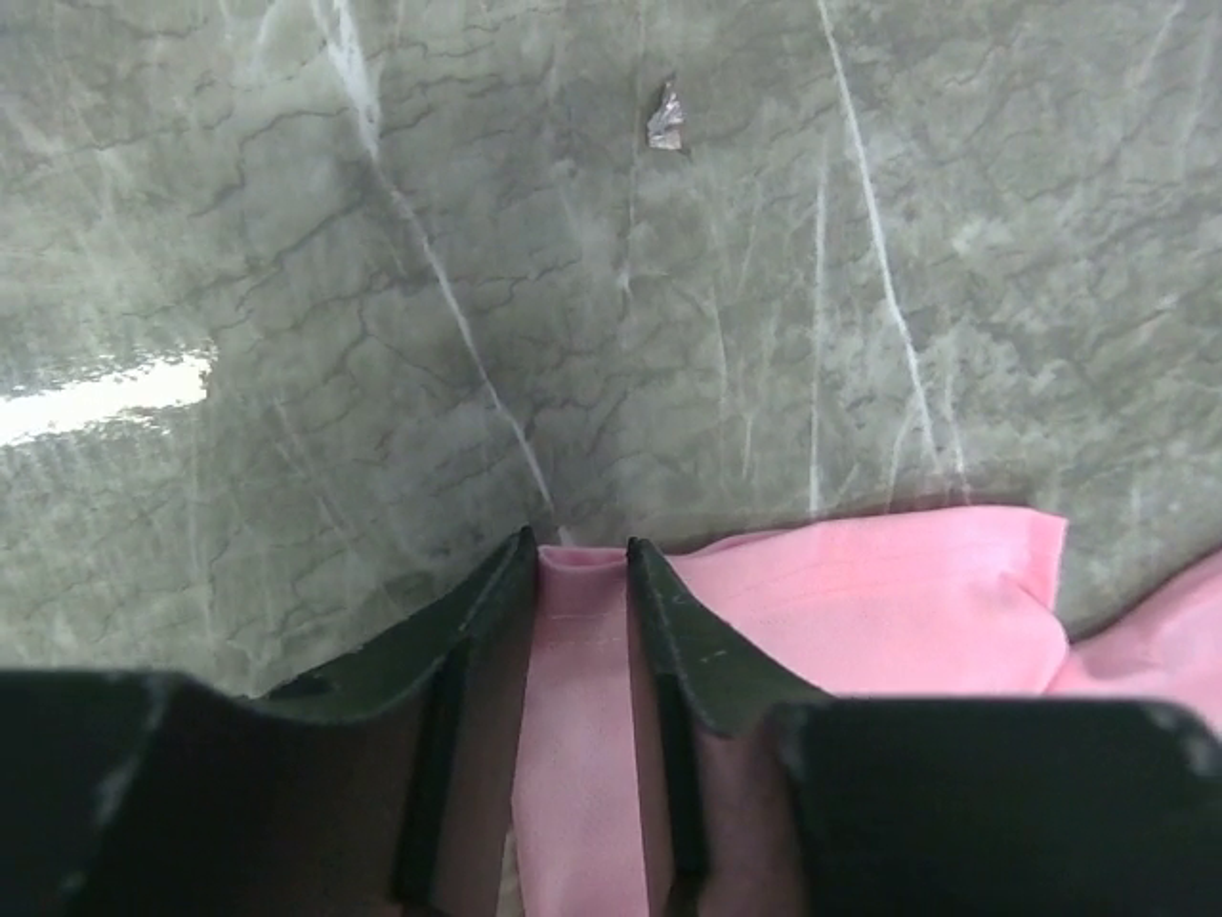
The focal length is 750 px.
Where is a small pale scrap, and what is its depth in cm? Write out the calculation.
Pixel: (667, 119)
Endpoints: (664, 83), (664, 149)
Size in pixels = 149 - 83 = 66 px
Actual size: about 1.3 cm
Depth = focal length * actual size / size in pixels = 750 * 1.3 / 66 = 14.8 cm
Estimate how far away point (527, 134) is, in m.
0.140
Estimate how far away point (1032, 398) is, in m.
0.203
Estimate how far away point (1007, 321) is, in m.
0.195
